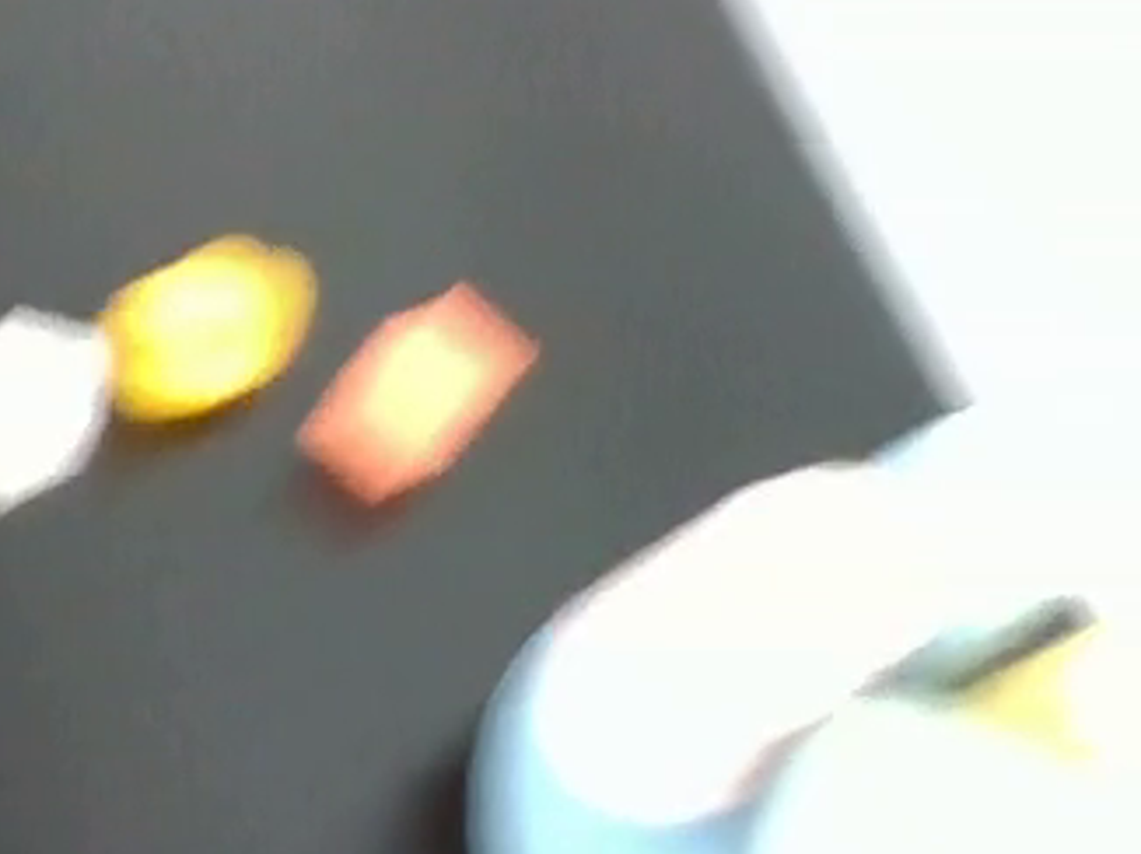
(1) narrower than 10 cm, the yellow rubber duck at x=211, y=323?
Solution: Yes.
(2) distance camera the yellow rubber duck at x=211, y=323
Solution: 64.4 cm.
